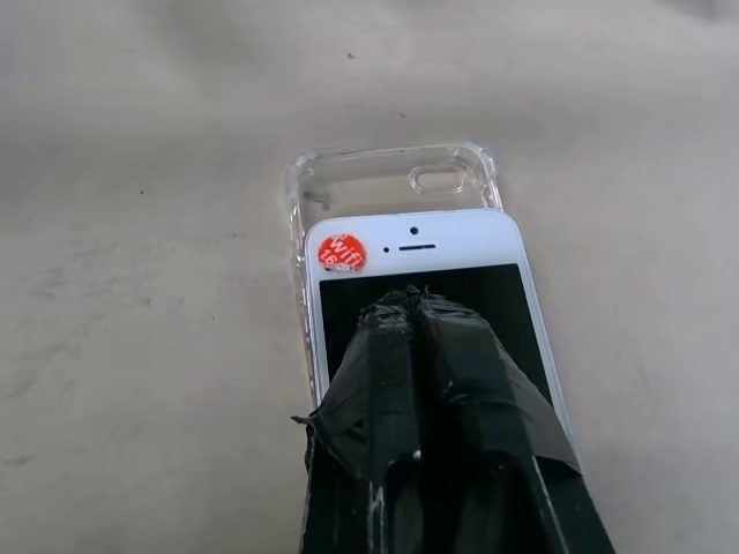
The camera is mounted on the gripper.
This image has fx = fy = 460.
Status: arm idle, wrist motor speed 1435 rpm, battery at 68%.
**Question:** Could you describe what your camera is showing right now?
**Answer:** My black, tape-covered gripper is over a white phone with a red sticker, which overlaps a clear phone case on a pale surface.

**Question:** Is point (663, 464) less than 2 in from the camera? Answer in JSON.
**Answer:** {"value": false}

**Question:** Could you estimate how far point (549, 219) is from the camera (inches)? Round it. Answer in JSON.
**Answer:** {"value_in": 5}

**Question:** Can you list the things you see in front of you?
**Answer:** A phone, a clear case and a sticker.

**Question:** how far is the case at pixel (393, 186) from the orange sticker at pixel (336, 252) in real life
Measure in inches. Round it. Answer in JSON.
**Answer:** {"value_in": 1}

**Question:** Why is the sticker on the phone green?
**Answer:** It isn't green; it's red.

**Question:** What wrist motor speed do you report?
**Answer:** My wrist motor speed is 1435 rpm.

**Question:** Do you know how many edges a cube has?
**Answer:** A cube has 12 edges.

